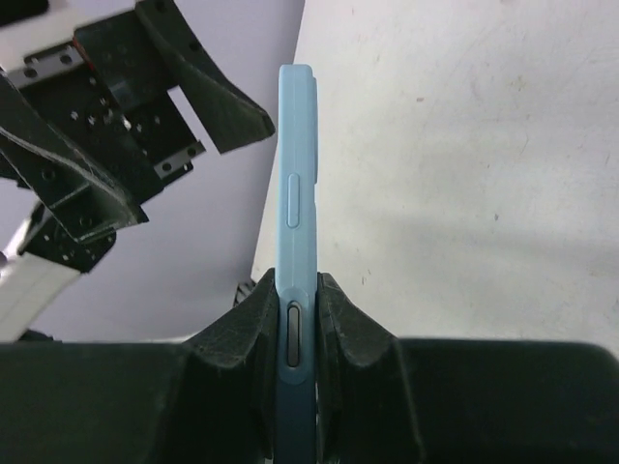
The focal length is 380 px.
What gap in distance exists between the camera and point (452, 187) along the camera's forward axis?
0.40 m

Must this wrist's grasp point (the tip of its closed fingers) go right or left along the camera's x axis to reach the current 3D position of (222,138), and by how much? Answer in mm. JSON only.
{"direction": "left", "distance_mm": 49}

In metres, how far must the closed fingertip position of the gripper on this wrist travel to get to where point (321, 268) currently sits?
0.45

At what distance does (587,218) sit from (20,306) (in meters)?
0.49

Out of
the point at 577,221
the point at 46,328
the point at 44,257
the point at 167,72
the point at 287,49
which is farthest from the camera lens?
the point at 287,49

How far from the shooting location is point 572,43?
315mm

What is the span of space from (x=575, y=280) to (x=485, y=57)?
0.24 meters

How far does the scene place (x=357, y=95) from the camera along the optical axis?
0.57 m

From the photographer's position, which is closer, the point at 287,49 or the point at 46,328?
the point at 46,328

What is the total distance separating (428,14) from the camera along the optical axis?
464 millimetres

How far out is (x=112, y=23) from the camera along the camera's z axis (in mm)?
219

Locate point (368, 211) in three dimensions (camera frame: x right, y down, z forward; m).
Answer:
(0.082, -0.026, 0.519)

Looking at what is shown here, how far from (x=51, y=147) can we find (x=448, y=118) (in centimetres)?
37.7

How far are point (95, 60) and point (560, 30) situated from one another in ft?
1.20

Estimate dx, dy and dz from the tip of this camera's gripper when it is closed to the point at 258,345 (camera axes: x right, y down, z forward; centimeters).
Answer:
(-0.7, 0.5, -7.2)

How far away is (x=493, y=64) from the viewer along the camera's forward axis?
377 millimetres

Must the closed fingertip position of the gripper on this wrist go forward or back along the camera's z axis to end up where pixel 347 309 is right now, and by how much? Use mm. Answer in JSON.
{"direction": "back", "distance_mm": 48}

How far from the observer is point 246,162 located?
82.4cm

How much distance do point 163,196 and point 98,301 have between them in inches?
9.38

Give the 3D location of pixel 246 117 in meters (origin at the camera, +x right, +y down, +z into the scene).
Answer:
(-0.032, -0.060, 0.201)

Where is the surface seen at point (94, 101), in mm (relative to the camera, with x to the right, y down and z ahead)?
(-128, -78, 227)

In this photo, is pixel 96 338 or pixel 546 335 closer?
pixel 546 335

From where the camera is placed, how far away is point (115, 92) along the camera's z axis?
22.1 cm

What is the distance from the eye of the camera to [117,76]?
0.22 m

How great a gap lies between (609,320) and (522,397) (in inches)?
12.29

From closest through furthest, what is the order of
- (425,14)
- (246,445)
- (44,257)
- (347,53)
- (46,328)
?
1. (246,445)
2. (44,257)
3. (425,14)
4. (347,53)
5. (46,328)
